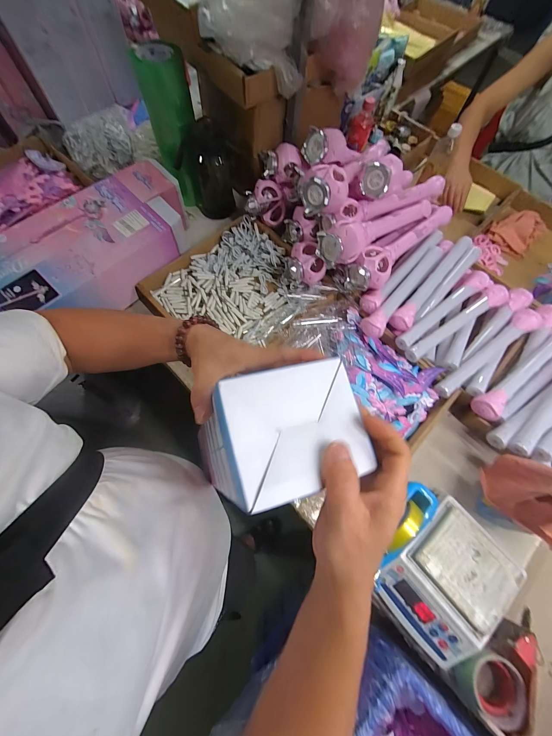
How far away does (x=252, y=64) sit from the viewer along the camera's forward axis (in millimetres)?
580

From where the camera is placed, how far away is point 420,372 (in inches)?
25.67

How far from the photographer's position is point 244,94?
628 millimetres

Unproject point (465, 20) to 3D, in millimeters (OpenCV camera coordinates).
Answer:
(983, -1799, 1435)

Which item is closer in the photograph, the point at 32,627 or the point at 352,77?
the point at 32,627

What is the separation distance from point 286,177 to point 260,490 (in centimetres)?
80.1

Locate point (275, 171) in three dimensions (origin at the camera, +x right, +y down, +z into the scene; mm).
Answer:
(-2, -510, 718)

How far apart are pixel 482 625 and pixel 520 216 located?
3.568 ft

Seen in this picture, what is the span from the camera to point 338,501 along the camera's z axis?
0.631 ft

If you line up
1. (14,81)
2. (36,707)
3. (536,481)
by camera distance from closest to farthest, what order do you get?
(36,707), (536,481), (14,81)

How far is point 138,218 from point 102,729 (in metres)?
0.781

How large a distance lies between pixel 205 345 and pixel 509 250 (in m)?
1.033

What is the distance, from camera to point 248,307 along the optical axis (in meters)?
0.731

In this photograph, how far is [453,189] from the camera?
2.944ft

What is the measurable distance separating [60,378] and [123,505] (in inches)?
6.96

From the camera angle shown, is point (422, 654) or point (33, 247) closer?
point (422, 654)

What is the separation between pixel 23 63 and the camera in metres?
0.794

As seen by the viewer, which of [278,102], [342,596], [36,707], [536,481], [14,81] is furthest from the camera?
[14,81]

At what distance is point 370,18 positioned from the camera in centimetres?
57.3

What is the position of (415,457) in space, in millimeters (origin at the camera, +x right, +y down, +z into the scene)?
(315, 201, 625)

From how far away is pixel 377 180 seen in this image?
0.652 m

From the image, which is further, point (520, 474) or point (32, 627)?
point (520, 474)

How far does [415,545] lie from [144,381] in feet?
3.486
